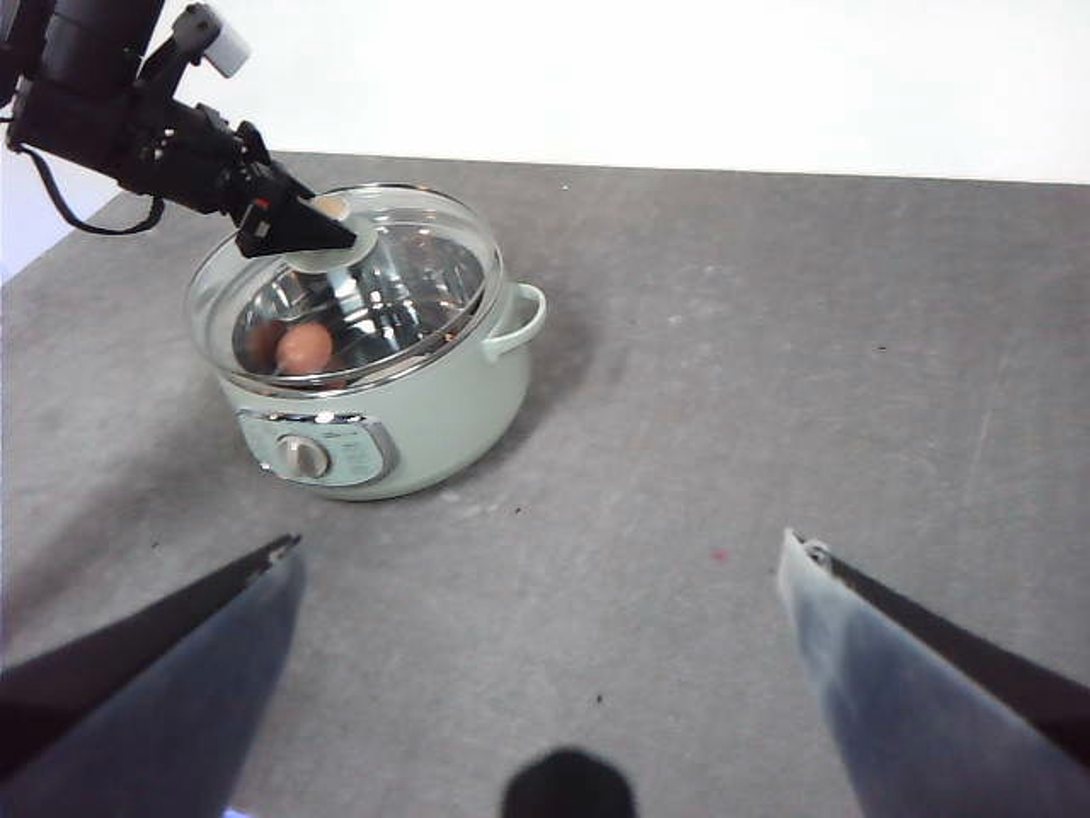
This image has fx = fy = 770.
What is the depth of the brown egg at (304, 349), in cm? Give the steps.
True size ≈ 4.5 cm
Opposite edges: (276, 349), (332, 349)
Apparent size = 332 − 276 = 56 px
Distance from the camera = focal length × true size ÷ apparent size = 770 × 4.5 ÷ 56 = 61.9 cm
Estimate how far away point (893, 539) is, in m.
0.534
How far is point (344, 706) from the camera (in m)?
0.508
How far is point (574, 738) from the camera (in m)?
0.473
